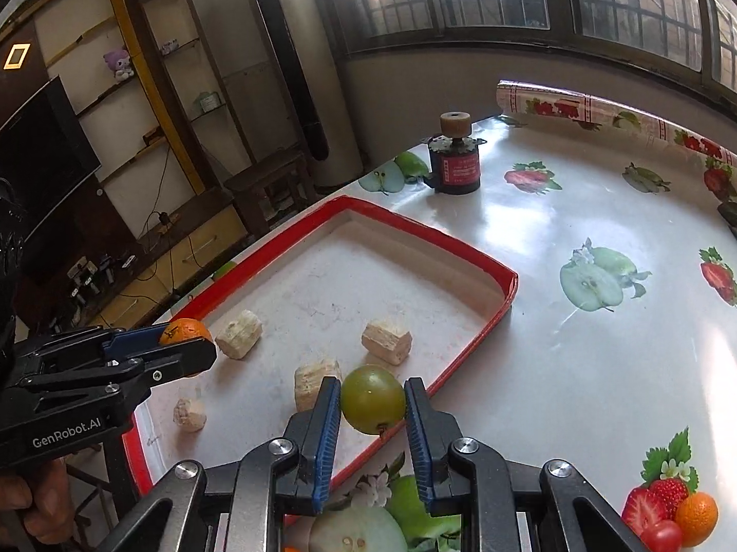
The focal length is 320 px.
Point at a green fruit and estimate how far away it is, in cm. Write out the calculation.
Location: (371, 399)
Opposite edges: (351, 371), (392, 428)
Span in pixels = sqrt((392 - 351)^2 + (428 - 371)^2) = 70 px
Actual span: about 2.6 cm
Distance from the camera = focal length * actual span / span in pixels = 320 * 2.6 / 70 = 11.9 cm
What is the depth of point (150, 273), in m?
1.387
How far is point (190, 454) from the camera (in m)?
0.192
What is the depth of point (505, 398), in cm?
18.1
